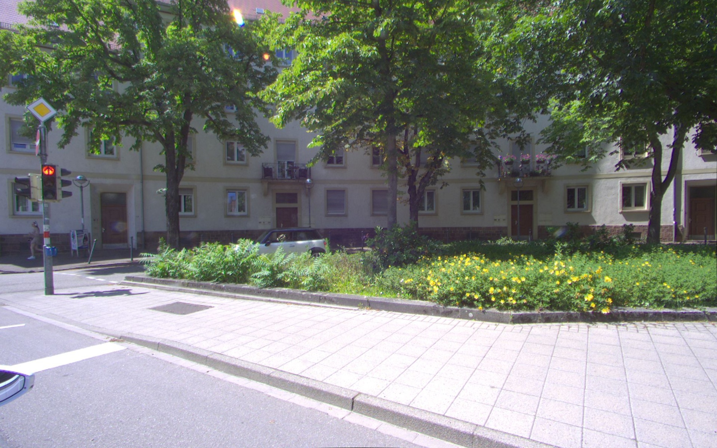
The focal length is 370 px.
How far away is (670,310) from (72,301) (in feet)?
34.9

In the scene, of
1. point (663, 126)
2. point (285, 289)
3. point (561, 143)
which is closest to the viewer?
point (285, 289)

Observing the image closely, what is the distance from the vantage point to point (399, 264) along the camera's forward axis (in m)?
7.54

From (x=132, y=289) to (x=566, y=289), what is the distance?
947 cm

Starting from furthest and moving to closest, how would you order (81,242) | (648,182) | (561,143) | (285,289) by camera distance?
(648,182) > (561,143) > (81,242) > (285,289)

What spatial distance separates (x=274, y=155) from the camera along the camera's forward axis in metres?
23.1

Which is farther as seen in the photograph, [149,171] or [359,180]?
[359,180]

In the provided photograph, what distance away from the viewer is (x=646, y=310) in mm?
4809

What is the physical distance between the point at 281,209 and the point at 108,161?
31.5 feet

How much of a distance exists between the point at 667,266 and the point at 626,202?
2039 cm

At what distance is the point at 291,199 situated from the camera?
77.7 feet

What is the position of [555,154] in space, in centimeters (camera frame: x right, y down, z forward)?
(1008, -378, 1885)

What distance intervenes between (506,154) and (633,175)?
23.9 feet

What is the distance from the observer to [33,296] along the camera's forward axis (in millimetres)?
8603

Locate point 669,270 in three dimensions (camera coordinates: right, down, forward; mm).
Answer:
(4565, 559, 5391)

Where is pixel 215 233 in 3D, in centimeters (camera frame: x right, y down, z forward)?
(-861, 12, 2204)

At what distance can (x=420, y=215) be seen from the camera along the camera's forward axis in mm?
24330

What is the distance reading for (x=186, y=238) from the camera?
21.5 m

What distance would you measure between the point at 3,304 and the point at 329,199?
17.6 meters

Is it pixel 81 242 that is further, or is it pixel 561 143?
pixel 561 143

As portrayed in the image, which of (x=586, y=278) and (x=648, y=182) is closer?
(x=586, y=278)

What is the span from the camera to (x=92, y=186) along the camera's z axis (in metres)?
19.5

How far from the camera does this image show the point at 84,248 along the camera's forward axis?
17356 millimetres
